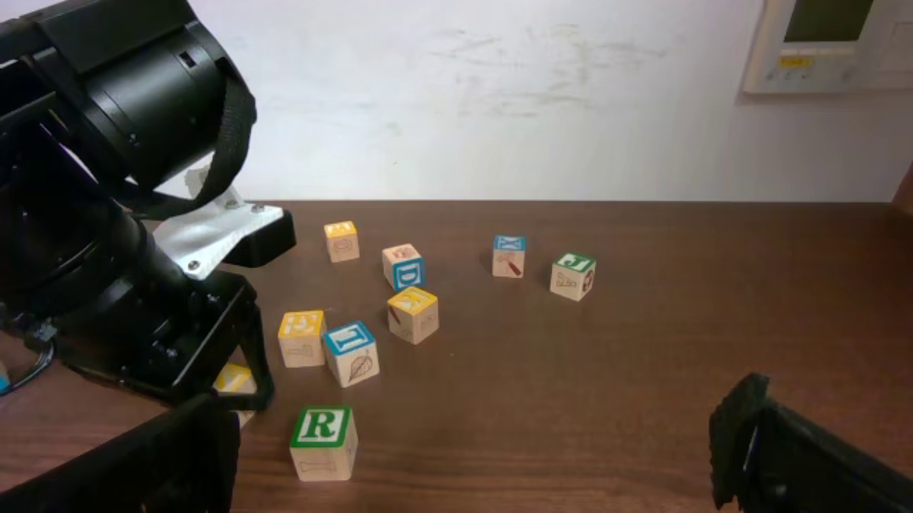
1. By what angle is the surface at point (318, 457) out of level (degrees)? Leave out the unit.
90
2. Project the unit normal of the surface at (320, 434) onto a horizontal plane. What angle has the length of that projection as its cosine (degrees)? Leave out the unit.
89
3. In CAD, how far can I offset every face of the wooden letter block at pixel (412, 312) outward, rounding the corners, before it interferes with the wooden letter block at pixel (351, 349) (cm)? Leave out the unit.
3.4
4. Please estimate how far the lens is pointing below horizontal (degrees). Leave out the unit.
30
